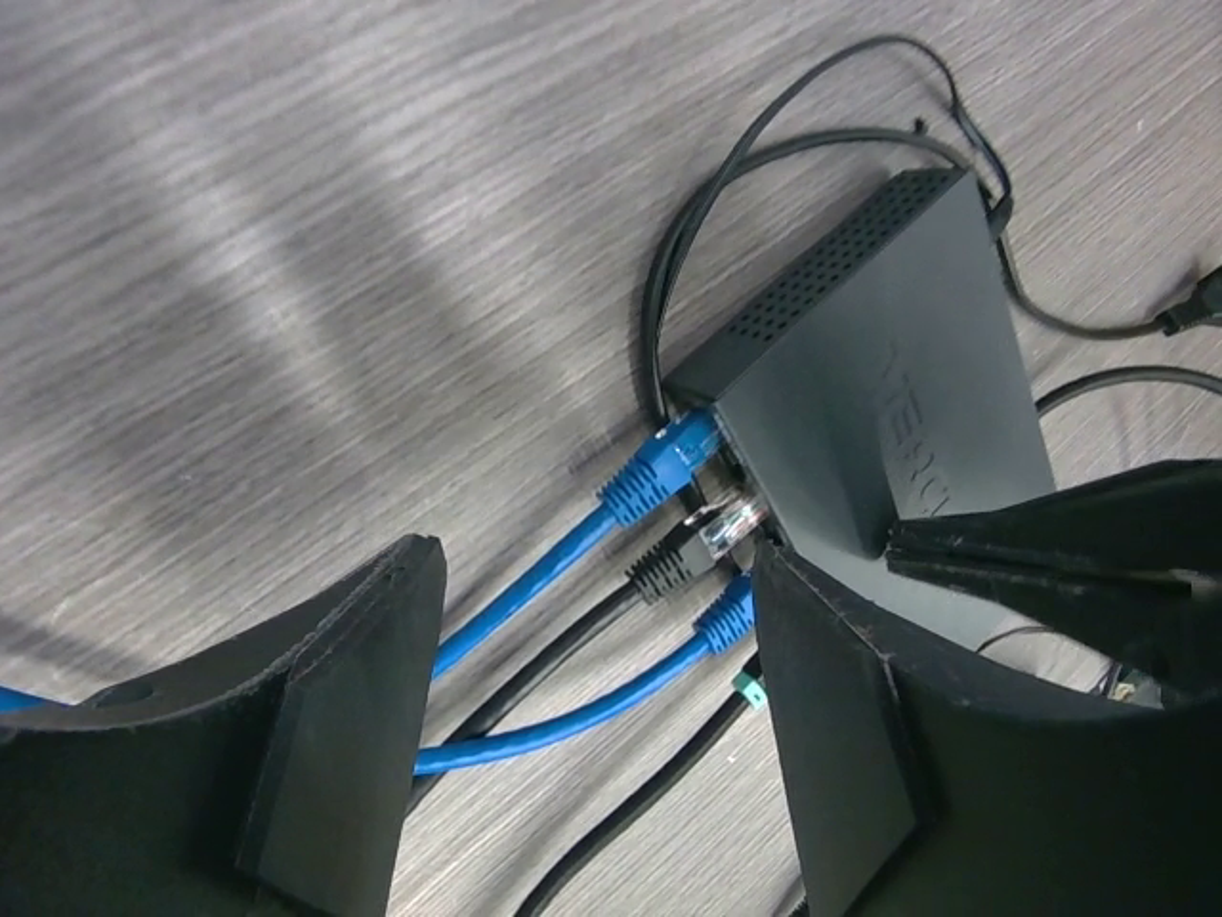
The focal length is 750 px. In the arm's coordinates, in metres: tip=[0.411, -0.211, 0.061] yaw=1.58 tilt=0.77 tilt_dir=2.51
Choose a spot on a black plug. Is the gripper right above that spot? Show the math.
Black plug: pixel (1177, 316)
Spot straight below the gripper: (508, 492)
Gap right in the picture: about 0.307 m
Gap up in the picture: about 0.030 m
Picture right, in the arm's axes = (cos(yaw), sin(yaw)) = (cos(1.58), sin(1.58)) = (-0.009, 1.000)
Picture up, in the arm's axes = (-sin(yaw), cos(yaw)) = (-1.000, -0.009)
Move = gap right * picture right + gap up * picture up = 0.307 * (-0.009, 1.000) + 0.030 * (-1.000, -0.009) = (-0.033, 0.307) m
Target = tip + move = (0.411, -0.211) + (-0.033, 0.307) = (0.378, 0.096) m
Distance to move = sqrt((-0.033)^2 + 0.307^2) = 0.309 m
Lined up (within 0.02 m)? 0.309 >= 0.02, so no
